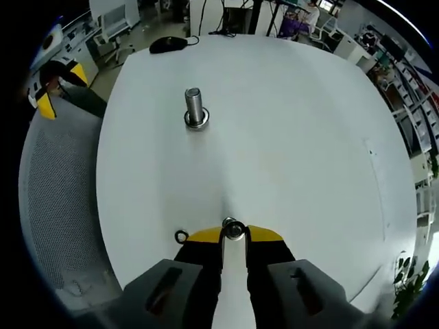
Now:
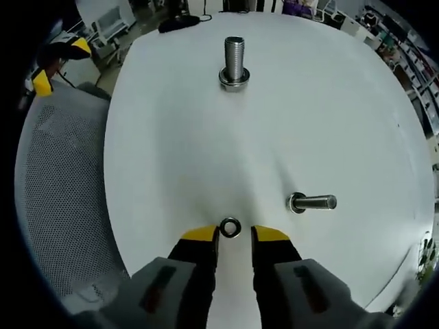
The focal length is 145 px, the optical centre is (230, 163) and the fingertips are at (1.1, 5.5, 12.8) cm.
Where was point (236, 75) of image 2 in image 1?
[197, 118]
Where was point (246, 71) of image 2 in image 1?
[206, 113]
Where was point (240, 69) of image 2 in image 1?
[199, 114]
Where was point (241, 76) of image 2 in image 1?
[200, 119]
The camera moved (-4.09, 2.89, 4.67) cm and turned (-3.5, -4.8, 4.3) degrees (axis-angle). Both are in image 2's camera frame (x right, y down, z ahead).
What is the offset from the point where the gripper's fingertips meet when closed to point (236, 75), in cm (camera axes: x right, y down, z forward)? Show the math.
In image 1: (197, 118)
Lens distortion: too large to triangulate
Depth: about 13.9 cm
Right of the camera: about 0.8 cm
Down from the camera: about -9.8 cm
Offset = (right, down, depth) - fingertips = (0.8, -9.8, 13.9) - (1.1, 5.5, 12.8) = (-0.3, -15.3, 1.1) cm
If I closed now, would that point be between the fingertips? no
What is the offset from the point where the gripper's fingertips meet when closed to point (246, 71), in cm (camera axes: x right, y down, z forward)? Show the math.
In image 1: (206, 113)
Lens distortion: too large to triangulate
Depth: about 14.6 cm
Right of the camera: about 1.9 cm
Down from the camera: about -10.9 cm
Offset = (right, down, depth) - fingertips = (1.9, -10.9, 14.6) - (1.1, 5.5, 12.8) = (0.8, -16.4, 1.8) cm
If I closed now, would that point be between the fingertips? no
